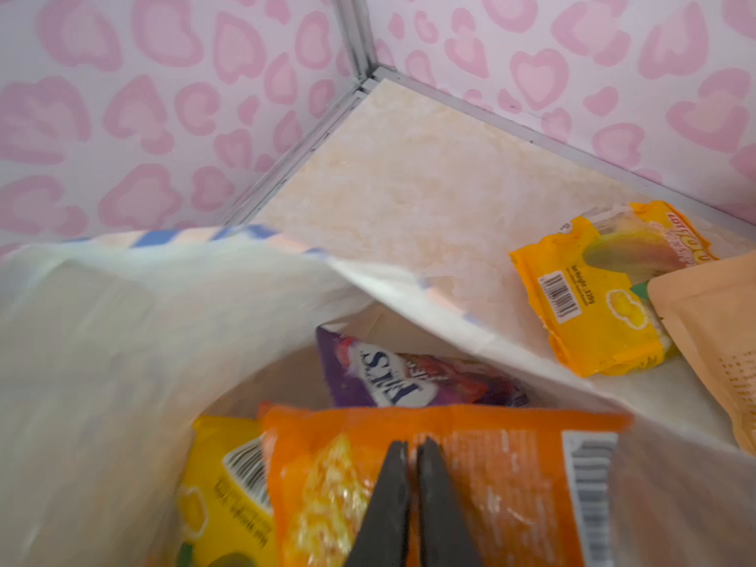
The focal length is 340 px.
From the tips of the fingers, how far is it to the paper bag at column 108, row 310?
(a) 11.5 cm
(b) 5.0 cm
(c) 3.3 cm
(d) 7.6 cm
a
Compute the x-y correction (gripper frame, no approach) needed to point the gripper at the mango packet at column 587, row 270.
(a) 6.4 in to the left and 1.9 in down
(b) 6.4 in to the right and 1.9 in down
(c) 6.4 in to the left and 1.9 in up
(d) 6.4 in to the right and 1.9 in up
b
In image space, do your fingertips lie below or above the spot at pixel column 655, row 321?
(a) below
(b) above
a
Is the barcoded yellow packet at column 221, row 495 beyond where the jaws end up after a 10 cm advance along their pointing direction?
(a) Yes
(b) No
b
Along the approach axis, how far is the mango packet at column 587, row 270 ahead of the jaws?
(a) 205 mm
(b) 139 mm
a
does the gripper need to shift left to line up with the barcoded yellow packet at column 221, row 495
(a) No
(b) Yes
b
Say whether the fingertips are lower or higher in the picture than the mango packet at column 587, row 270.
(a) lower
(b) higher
a
